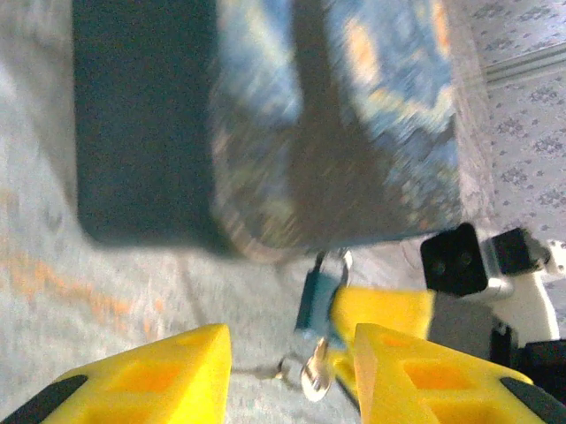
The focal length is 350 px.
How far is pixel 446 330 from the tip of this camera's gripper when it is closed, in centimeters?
6.3

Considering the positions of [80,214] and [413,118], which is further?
[413,118]

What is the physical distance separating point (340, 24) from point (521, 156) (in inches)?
31.49

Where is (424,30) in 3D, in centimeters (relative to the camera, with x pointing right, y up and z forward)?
(6.3, 8.1, 15.3)

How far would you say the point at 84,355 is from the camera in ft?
0.357

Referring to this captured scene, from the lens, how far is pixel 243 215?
70 mm

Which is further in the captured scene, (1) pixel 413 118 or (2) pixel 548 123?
(2) pixel 548 123

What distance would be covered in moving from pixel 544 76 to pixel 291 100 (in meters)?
0.900

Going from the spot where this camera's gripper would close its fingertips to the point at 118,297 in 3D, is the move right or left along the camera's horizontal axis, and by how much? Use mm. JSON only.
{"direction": "left", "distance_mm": 58}

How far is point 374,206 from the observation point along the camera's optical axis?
0.107 m

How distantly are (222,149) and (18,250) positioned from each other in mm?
74

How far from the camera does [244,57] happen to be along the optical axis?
2.90 inches

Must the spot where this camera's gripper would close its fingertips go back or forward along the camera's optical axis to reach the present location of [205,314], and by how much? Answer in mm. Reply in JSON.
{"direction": "forward", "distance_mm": 53}

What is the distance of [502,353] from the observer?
0.422 ft

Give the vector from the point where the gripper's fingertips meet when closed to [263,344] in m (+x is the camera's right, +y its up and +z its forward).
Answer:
(-0.011, -0.031, 0.077)

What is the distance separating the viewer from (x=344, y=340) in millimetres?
126

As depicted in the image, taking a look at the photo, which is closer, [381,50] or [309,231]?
[309,231]

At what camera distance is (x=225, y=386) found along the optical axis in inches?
3.57

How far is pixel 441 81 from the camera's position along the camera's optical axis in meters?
0.166

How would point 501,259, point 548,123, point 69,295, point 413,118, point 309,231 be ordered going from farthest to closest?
point 548,123, point 501,259, point 413,118, point 69,295, point 309,231

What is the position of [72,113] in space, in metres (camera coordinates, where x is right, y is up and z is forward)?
(-0.068, 0.032, 0.111)

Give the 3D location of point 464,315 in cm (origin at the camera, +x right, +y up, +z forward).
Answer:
(6.7, -3.8, 12.6)

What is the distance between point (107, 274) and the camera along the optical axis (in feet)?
0.381

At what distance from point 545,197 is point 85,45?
82.7cm

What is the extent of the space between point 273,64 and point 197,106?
22 millimetres

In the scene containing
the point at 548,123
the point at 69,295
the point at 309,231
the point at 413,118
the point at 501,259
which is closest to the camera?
the point at 309,231

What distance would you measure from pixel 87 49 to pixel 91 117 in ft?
0.075
